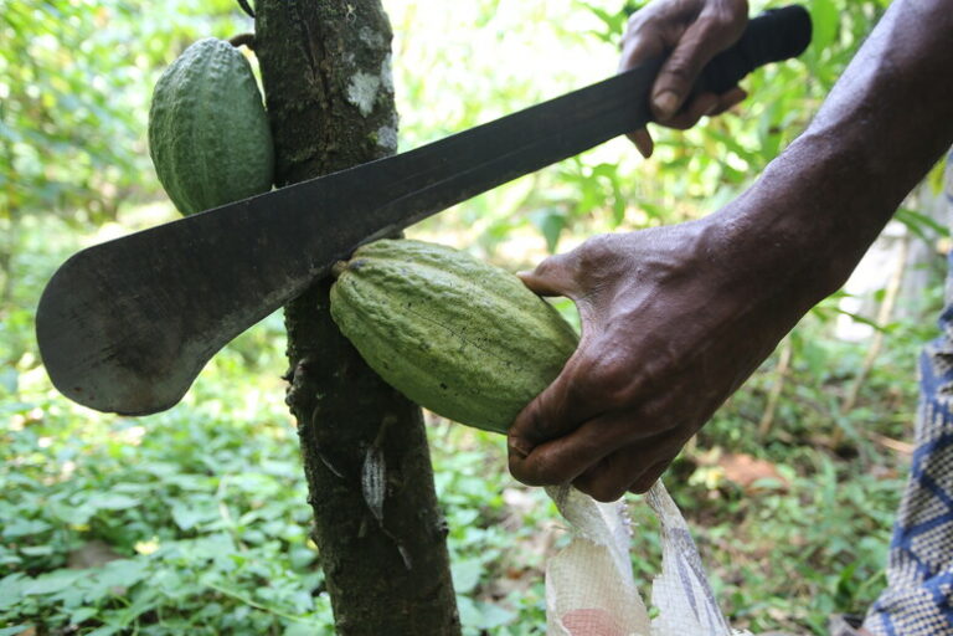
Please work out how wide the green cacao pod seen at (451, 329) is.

~10.1 cm.

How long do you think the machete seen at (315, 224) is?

~54.2 cm.

